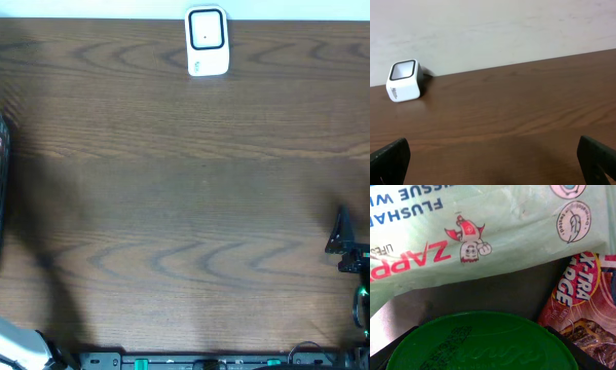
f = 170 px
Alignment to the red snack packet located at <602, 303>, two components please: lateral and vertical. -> right: 0.060 metres, up: 0.027 metres
